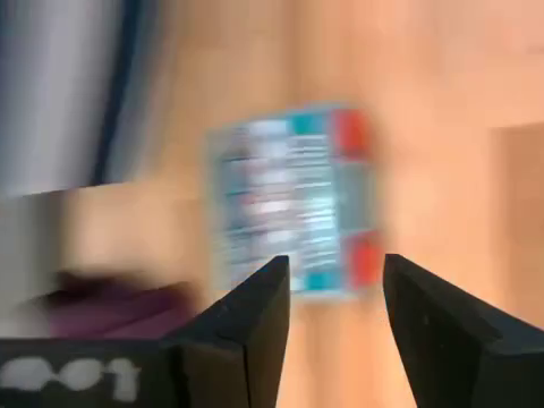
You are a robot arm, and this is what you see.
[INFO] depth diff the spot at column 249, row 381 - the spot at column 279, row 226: -9.2 inches
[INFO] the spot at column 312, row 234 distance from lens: 10.9 inches
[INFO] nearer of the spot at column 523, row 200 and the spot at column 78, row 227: The spot at column 523, row 200
